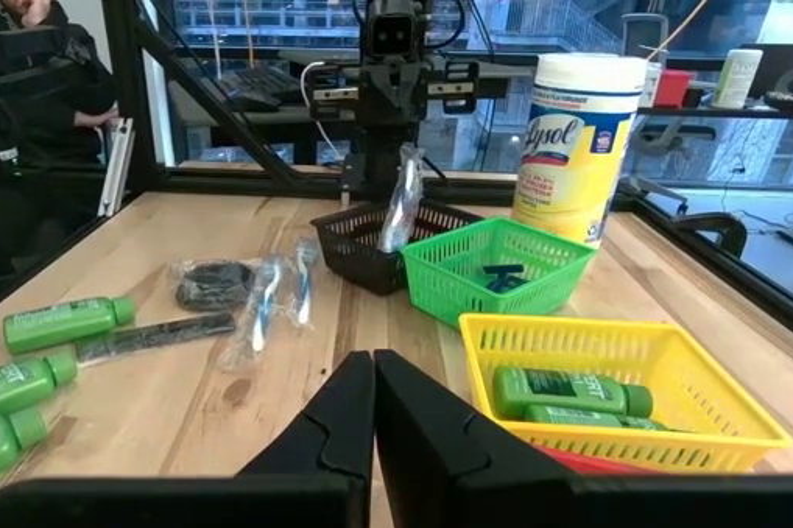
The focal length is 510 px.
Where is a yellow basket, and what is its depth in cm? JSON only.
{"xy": [648, 355], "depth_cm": 35.2}
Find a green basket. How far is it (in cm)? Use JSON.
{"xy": [496, 235], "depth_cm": 53.2}
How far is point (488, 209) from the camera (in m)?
0.74
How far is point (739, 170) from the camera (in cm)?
331.4
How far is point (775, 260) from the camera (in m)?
2.65
